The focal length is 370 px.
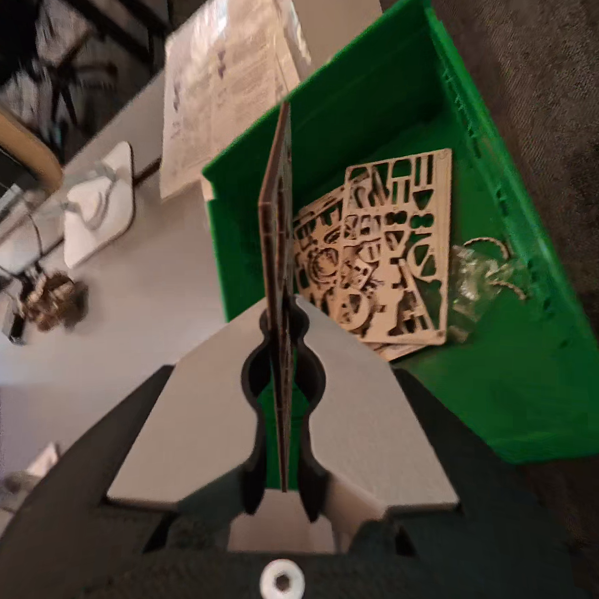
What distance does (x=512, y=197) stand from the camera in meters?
0.211

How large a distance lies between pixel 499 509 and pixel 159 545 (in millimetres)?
57

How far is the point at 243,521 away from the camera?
0.369 meters

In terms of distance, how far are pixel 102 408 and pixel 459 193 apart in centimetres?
56.3

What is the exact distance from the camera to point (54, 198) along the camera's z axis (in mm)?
786

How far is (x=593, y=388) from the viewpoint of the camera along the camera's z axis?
0.604ft

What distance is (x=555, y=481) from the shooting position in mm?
786

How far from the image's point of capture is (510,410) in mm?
262

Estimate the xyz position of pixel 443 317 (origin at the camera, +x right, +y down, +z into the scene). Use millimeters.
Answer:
(109, 17, 286)

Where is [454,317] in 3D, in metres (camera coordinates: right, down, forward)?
(0.120, 0.017, 0.292)

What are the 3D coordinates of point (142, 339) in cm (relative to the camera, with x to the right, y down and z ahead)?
(-23.0, 6.3, 52.6)

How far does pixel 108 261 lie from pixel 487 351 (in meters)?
0.587

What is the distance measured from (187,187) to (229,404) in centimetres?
50.6

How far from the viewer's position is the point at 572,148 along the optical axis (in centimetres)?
90.8

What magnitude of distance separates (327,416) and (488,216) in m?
0.273

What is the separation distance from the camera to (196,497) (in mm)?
61

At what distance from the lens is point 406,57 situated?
28.9 cm
